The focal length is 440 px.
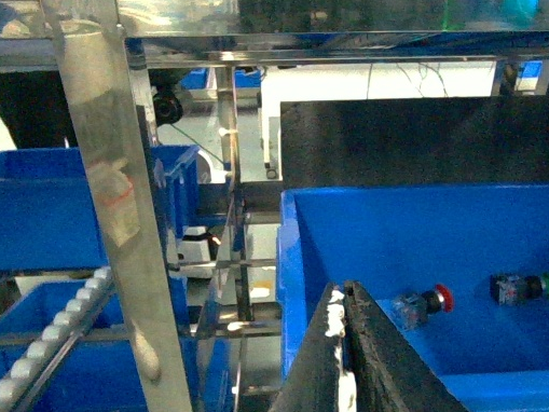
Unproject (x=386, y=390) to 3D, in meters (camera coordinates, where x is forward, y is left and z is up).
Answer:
(0.069, -0.018, -0.030)

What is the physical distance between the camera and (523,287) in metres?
0.57

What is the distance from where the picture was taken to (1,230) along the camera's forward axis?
2.559 ft

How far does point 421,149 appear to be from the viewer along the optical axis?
21.92 inches

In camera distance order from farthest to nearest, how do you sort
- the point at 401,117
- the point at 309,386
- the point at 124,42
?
the point at 401,117
the point at 124,42
the point at 309,386

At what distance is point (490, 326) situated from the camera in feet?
1.79

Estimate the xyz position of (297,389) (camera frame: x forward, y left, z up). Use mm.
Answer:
(68, -4, -28)

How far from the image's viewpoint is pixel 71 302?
2.270 feet

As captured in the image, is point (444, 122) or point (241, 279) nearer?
point (444, 122)

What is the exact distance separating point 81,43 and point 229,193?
0.86m

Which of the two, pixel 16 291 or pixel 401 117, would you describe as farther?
pixel 16 291

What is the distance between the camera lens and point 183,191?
0.93m

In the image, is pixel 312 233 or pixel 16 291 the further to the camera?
pixel 16 291

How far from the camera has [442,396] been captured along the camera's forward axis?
0.07 metres

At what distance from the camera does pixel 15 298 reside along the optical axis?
1.27 metres

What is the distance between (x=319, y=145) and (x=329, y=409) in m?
0.51

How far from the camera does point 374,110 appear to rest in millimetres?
543

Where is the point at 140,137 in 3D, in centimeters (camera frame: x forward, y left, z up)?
(26.0, 7.8, 4.0)

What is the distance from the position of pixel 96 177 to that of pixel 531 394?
28.3 cm

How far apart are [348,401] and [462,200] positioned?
0.54 metres

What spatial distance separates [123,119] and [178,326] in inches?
6.53

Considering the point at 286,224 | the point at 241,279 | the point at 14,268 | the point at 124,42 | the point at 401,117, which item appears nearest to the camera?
the point at 124,42

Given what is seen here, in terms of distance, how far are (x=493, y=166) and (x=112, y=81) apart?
498 mm
